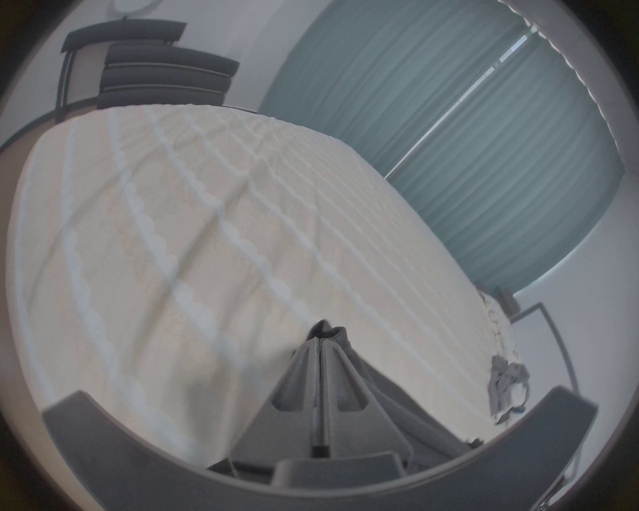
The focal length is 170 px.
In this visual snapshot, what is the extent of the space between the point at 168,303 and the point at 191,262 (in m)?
0.041

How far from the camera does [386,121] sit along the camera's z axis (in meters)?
1.188

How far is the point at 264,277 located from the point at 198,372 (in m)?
0.102

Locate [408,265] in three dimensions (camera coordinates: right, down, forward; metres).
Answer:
(0.223, 0.025, 0.399)

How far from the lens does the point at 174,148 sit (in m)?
0.183

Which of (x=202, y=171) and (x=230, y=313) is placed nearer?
(x=230, y=313)

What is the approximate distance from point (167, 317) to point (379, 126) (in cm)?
174.7

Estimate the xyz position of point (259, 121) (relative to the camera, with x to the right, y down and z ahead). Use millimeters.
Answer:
(-174, -393, 411)

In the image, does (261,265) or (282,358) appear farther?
(261,265)

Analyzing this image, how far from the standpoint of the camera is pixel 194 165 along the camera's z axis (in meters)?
0.193

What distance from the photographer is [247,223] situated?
19.3cm

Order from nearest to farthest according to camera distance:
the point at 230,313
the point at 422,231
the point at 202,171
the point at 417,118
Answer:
1. the point at 230,313
2. the point at 202,171
3. the point at 422,231
4. the point at 417,118

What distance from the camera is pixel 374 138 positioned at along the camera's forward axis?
1.299 meters

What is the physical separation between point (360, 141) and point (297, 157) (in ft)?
4.315

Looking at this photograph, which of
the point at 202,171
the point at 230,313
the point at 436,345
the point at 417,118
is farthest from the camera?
the point at 417,118

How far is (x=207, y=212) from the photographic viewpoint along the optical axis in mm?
165

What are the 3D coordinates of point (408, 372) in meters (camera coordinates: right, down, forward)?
(0.126, 0.165, 0.198)

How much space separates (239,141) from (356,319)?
0.390 meters

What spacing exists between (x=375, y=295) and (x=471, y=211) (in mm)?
1575

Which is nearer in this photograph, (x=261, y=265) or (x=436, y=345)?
(x=261, y=265)

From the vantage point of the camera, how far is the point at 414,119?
108.0 cm

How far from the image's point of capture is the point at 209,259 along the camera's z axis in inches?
5.68

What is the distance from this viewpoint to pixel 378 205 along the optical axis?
0.543m
